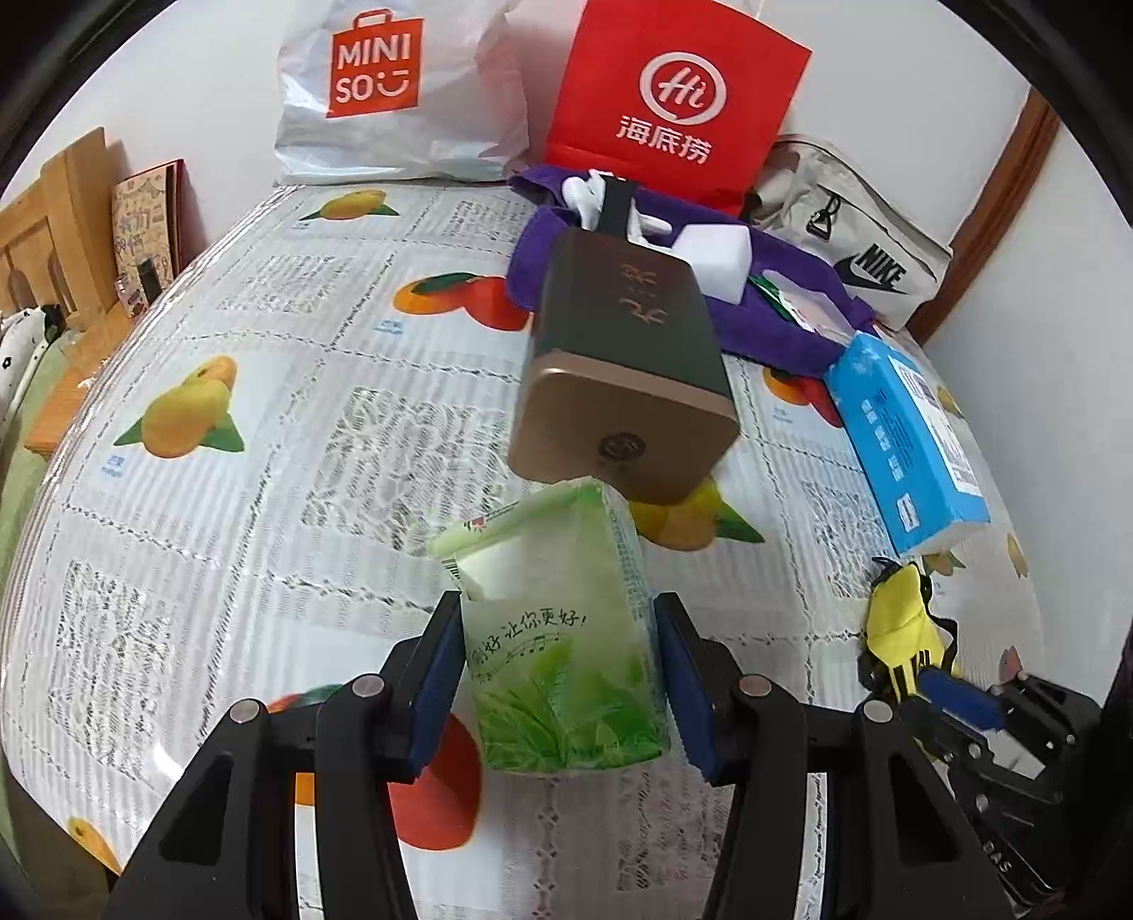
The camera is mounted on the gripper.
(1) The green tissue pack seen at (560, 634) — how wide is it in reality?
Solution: 4.8 cm.
